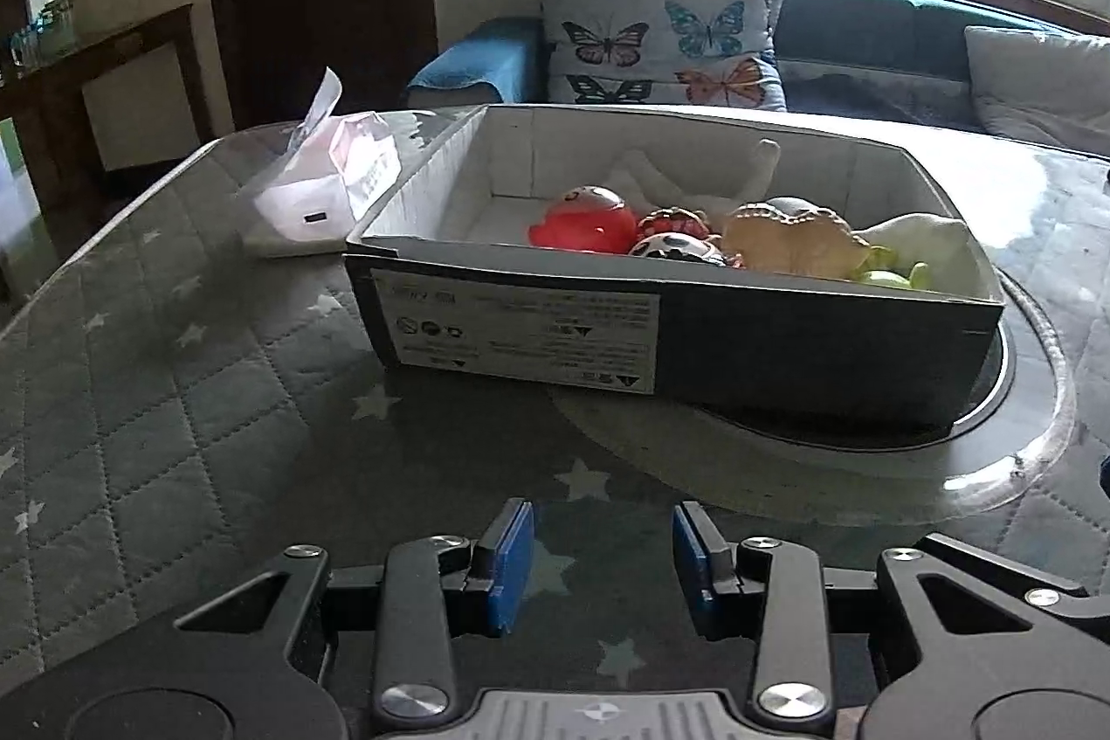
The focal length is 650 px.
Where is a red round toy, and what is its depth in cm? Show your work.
Location: (585, 225)
Opposite edges: (542, 217), (637, 222)
Span in pixels = sqrt((637 - 542)**2 + (222 - 217)**2) = 95 px
Real span ~ 5.0 cm
Depth = focal length * real span / span in pixels = 650 * 5.0 / 95 = 34.2 cm
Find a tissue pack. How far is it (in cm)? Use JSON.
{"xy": [328, 182], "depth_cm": 36.5}
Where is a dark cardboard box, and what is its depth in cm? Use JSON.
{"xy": [817, 338], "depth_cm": 24.8}
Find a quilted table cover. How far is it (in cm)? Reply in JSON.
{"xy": [162, 399], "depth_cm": 28.9}
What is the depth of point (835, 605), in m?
0.09
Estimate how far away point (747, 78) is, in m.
1.50
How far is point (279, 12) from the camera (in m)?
1.95
